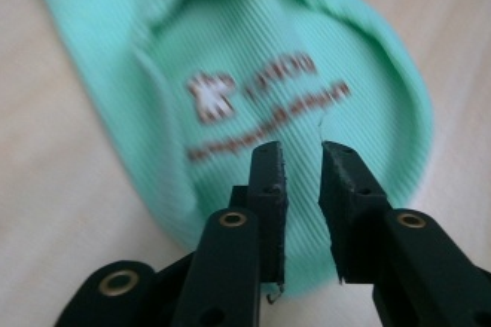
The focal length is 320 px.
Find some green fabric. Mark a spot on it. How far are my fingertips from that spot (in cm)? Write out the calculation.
Where the fingertips would meet: pixel (301, 170), depth ≈ 11.4 cm
Green fabric: pixel (149, 34), depth ≈ 12.7 cm
Forward = object depth - fingertip depth = 12.7 - 11.4 = 1.3 cm
Right of the fingertips ≈ -5.9 cm
Down from the fingertips ≈ -5.3 cm
Straight-line distance = √(forward² + right² + down²) = √(1.3² + (-5.9)² + (-5.3)²) = 8.0 cm
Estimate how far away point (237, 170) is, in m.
0.10
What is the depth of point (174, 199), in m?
0.10
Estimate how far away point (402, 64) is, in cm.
14.3
